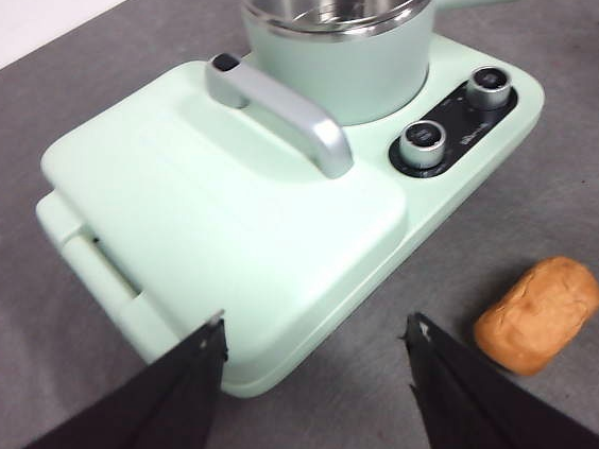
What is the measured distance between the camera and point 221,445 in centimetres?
32.5

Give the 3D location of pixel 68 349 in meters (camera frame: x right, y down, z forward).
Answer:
(-0.176, 0.095, 0.379)

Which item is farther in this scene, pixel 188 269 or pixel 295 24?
pixel 295 24

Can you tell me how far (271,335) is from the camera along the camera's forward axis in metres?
0.271

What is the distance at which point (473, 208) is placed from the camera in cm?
40.3

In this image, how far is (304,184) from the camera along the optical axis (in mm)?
327

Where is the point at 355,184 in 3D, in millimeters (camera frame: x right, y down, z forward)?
(37, -27, 320)

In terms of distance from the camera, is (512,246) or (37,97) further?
(37,97)

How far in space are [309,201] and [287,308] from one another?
0.253 ft

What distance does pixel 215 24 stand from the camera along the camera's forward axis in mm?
621

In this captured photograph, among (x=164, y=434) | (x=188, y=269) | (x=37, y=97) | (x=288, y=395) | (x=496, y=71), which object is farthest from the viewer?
(x=37, y=97)

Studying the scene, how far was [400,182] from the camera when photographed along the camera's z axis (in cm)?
35.6

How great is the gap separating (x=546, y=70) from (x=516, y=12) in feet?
0.363

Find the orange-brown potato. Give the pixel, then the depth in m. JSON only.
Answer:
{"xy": [540, 315], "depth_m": 0.305}

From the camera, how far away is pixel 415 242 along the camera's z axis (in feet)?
1.118

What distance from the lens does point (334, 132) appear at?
30.8cm

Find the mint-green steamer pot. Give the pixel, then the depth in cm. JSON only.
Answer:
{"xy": [338, 57], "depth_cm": 34.9}

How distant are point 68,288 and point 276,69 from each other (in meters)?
0.249

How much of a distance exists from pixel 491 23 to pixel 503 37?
0.098ft

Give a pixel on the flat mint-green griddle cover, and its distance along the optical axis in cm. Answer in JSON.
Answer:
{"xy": [219, 199], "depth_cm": 33.0}
